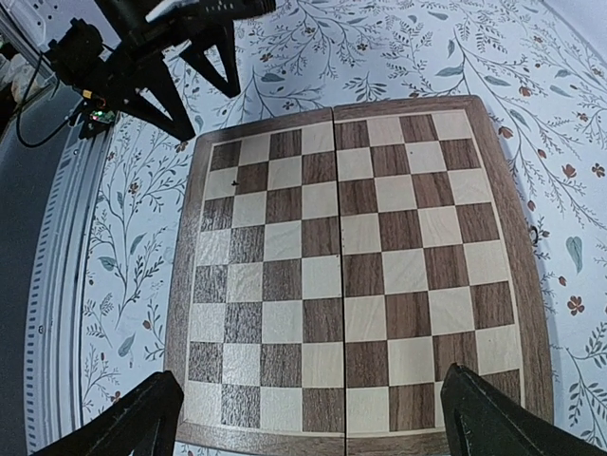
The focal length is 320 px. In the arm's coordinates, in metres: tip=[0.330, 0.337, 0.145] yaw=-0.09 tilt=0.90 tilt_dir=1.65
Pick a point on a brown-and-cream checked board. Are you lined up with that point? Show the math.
Brown-and-cream checked board: pixel (355, 258)
Going straight down, the gripper lands at: (346, 378)
Error right in the picture ≈ 0.011 m
Error up in the picture ≈ 0.082 m
Picture right, in the arm's axes = (cos(yaw), sin(yaw)) = (cos(-0.09), sin(-0.09)) = (0.996, -0.090)
Picture up, in the arm's axes = (-sin(yaw), cos(yaw)) = (0.090, 0.996)
Move = error right × picture right + error up × picture up = 0.011 × (0.996, -0.090) + 0.082 × (0.090, 0.996) = (0.018, 0.081) m
Goal = tip + move = (0.330, 0.337) + (0.018, 0.081) = (0.348, 0.418) m
Length of the move = √(0.018² + 0.081²) = 0.083 m
Lined up (within 0.02 m)? 0.083 ≥ 0.02, so no
